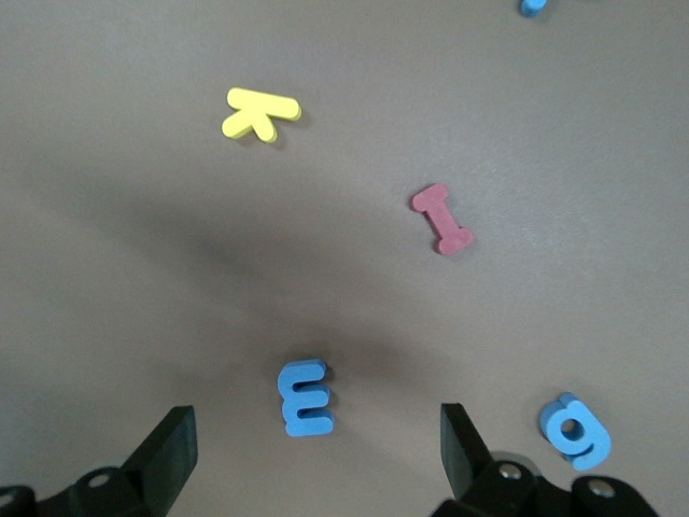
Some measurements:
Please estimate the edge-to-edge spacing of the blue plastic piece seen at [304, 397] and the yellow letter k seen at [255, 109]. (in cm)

10.3

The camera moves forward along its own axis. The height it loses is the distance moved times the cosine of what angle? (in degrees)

8

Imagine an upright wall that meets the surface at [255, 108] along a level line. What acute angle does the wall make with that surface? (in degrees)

87

